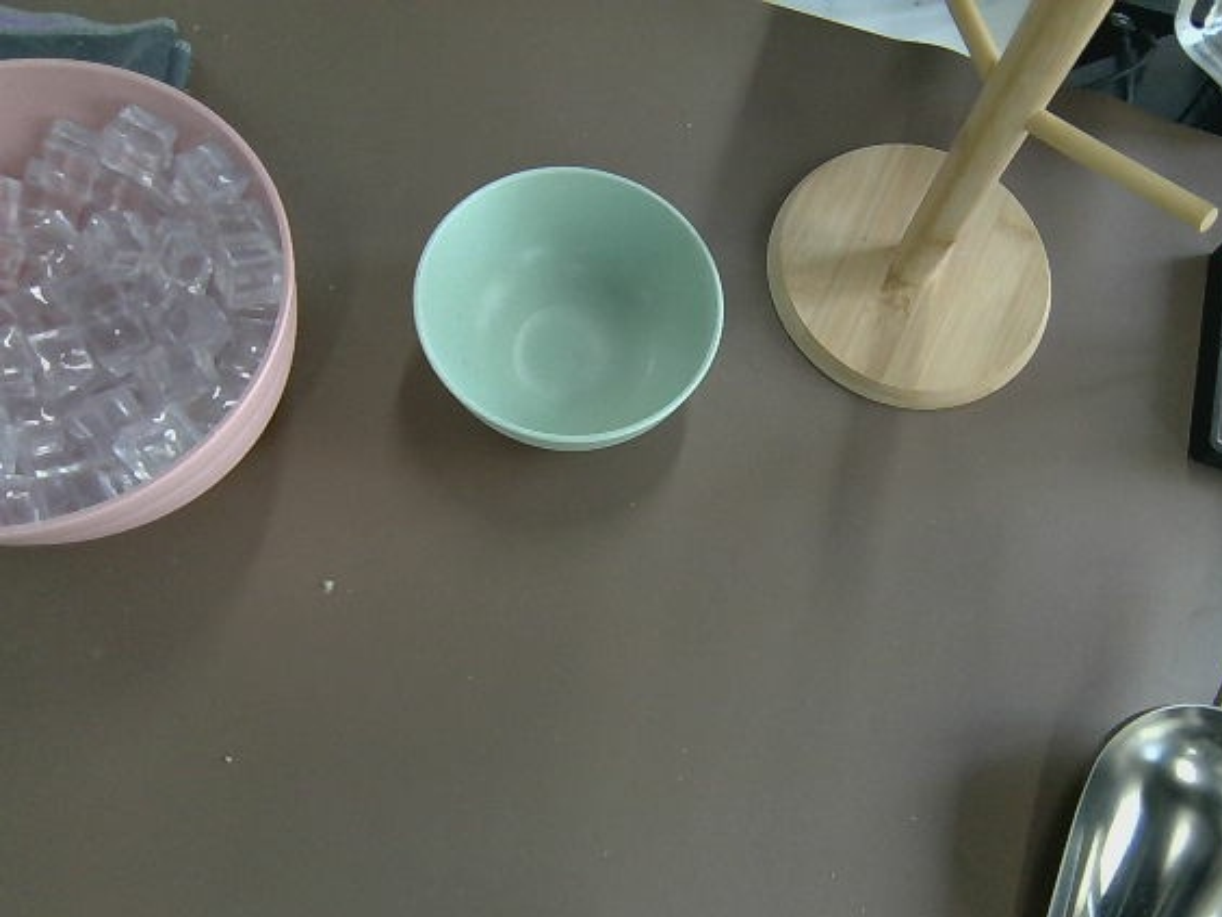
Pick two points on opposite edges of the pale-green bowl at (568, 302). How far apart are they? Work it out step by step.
Physical size ≈ 13.4 cm
Opposite edges: (429, 238), (704, 376)
Apparent size = sqrt((704 - 429)^2 + (376 - 238)^2) = 308 px
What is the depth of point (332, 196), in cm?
50.1
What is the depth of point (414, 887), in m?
0.413
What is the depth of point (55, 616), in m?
0.426
